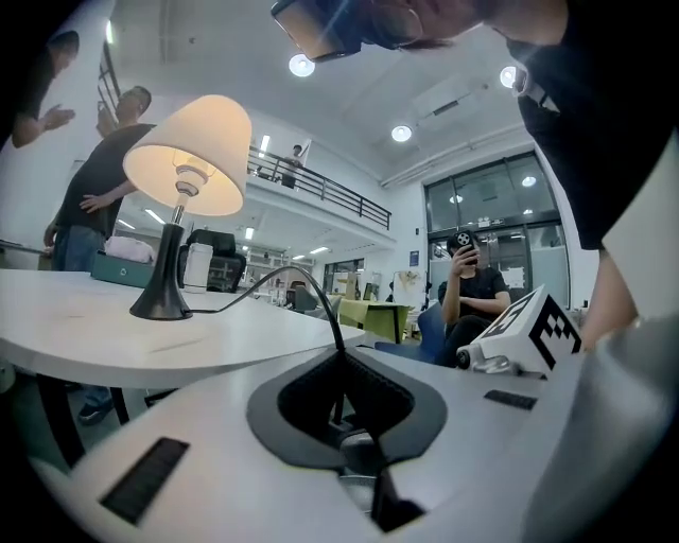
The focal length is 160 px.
(1) Tell me which of point [373, 270] and point [482, 225] sits nearer to the lens. Return JSON.
Solution: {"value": "point [482, 225]"}
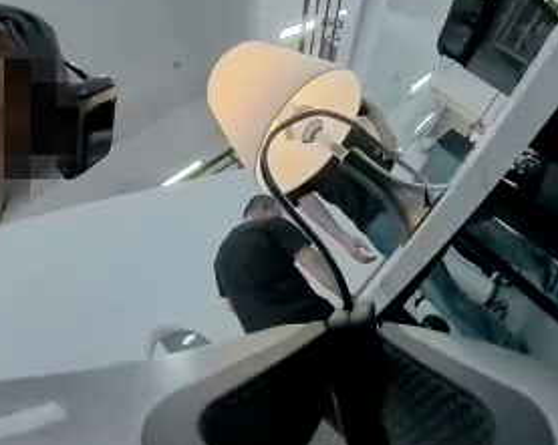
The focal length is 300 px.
(2) Tell me which of point [125, 357] and point [285, 83] sits nearer to the lens. Return JSON.
Solution: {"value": "point [285, 83]"}
